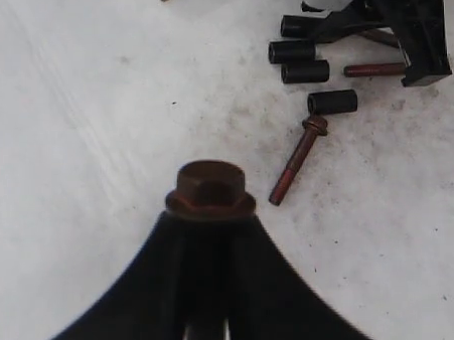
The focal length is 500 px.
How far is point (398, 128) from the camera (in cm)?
38.4
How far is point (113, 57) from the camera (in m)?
0.392
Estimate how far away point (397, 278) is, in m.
0.346
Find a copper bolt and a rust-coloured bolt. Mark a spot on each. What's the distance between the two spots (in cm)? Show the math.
Copper bolt: at (371, 69), depth ≈ 39.1 cm
Rust-coloured bolt: at (315, 126), depth ≈ 36.7 cm
Gap in the image plane ≈ 6.6 cm
Depth gap = 39.1 - 36.7 = 2.4 cm
Straight-line distance = √(gap in the image plane² + depth gap²) = √(6.6² + 2.4²) = 7.0 cm
